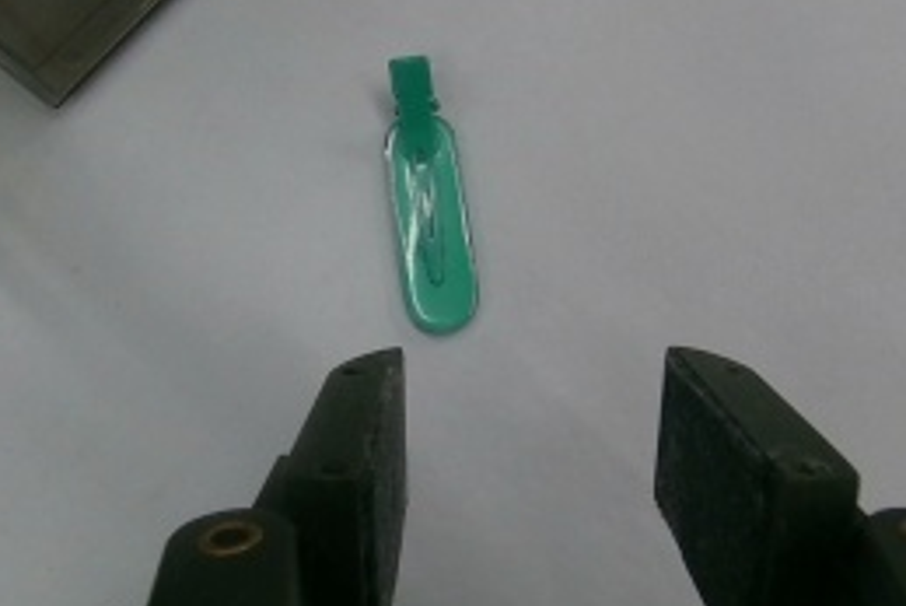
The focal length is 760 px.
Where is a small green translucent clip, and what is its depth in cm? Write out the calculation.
Position in the image: (435, 260)
Opposite edges: (410, 56), (446, 331)
Size in the image = √((446 − 410)² + (331 − 56)²) = 277 px
True size ≈ 5.3 cm
Depth = focal length × true size ÷ size in the image = 760 × 5.3 ÷ 277 = 14.5 cm
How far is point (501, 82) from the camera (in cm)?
15.8
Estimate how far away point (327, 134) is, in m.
0.16
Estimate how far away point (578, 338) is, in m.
0.15
